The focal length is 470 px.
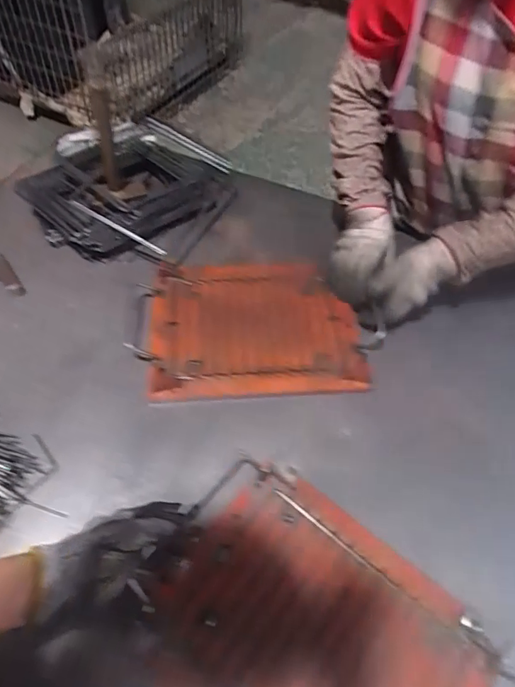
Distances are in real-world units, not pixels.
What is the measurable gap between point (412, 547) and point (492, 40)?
0.580 metres

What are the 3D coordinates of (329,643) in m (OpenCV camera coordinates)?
(0.070, 0.292, 0.467)

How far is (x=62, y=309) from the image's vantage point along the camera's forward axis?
731mm

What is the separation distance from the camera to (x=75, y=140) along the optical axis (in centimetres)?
94.3

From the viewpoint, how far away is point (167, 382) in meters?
0.633

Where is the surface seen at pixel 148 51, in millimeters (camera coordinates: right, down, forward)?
(-539, -1439, 2293)

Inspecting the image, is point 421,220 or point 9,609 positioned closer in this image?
point 9,609

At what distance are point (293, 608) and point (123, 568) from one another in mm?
176

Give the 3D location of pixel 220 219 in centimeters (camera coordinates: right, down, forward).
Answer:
(-6.9, -23.2, 87.5)

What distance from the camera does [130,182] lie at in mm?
822

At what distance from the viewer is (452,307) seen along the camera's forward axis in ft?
2.416

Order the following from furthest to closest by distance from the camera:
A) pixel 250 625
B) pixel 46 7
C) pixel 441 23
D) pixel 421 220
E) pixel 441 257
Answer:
pixel 46 7
pixel 421 220
pixel 441 257
pixel 441 23
pixel 250 625

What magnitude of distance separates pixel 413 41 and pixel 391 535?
0.594 m

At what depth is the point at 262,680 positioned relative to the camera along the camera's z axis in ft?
1.467

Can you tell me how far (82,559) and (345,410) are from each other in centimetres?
37.0

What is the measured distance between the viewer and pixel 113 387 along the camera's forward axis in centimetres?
64.0

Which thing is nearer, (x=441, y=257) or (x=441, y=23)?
(x=441, y=23)

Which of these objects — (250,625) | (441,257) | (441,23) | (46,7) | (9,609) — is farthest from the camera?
(46,7)

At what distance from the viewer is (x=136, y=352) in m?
0.661

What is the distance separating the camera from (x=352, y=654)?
1.521ft

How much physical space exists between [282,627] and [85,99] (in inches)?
87.62

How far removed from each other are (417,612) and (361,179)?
1.910 ft
